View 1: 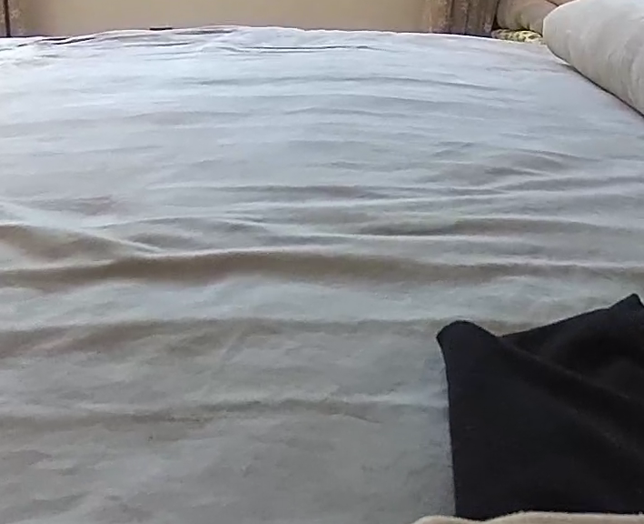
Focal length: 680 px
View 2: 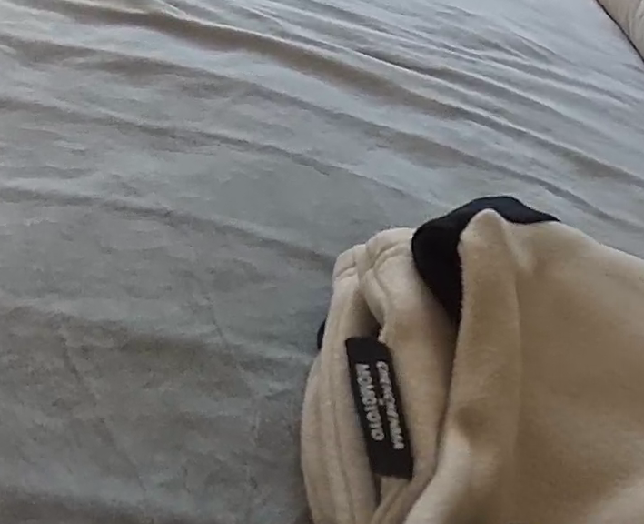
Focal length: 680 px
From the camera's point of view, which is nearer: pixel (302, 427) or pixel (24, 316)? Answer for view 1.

pixel (302, 427)

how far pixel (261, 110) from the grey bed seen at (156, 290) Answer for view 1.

36.9 cm

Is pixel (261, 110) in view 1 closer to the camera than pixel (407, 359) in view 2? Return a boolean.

false

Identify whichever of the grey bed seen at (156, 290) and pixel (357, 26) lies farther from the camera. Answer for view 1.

pixel (357, 26)

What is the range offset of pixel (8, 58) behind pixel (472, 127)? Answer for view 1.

46.3 cm

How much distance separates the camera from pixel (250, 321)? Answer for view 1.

29.0 cm

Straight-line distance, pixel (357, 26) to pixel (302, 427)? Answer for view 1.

224.7 cm

